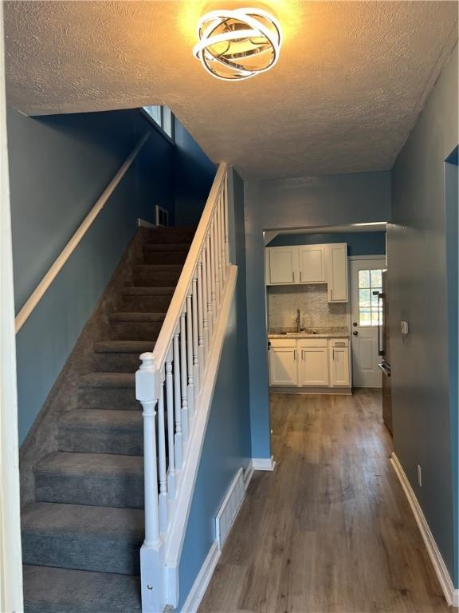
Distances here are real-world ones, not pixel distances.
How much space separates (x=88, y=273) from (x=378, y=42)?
7.69 ft

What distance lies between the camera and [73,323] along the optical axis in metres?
2.91

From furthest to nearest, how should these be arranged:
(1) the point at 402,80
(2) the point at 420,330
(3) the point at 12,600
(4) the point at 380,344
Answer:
(4) the point at 380,344 > (2) the point at 420,330 > (1) the point at 402,80 > (3) the point at 12,600

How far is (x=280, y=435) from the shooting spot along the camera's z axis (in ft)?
15.5

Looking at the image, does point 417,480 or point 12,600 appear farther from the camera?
point 417,480

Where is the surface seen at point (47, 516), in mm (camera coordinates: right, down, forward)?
(-938, 1081, 2152)

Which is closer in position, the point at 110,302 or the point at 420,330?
the point at 420,330

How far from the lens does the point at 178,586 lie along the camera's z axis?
5.92ft

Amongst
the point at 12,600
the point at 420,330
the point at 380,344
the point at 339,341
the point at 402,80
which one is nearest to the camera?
the point at 12,600

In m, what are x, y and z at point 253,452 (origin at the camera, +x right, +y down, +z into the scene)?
(0.22, 1.32, 3.78)

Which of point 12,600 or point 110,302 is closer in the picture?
point 12,600

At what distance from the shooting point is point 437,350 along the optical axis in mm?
2186

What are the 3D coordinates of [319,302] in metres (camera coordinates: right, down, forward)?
(1.54, -0.06, 7.12)

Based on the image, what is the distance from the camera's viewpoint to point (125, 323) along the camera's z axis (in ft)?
11.0

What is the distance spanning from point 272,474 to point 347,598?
5.15ft

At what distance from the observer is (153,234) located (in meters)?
4.45

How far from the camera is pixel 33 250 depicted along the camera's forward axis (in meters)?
2.54

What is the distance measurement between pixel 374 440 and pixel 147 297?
2.83 meters

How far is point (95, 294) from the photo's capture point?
3254 millimetres

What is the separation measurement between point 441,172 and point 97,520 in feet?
7.96

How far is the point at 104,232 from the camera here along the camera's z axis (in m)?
3.43

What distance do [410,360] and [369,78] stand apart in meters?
1.81

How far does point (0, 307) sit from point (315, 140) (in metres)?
2.66
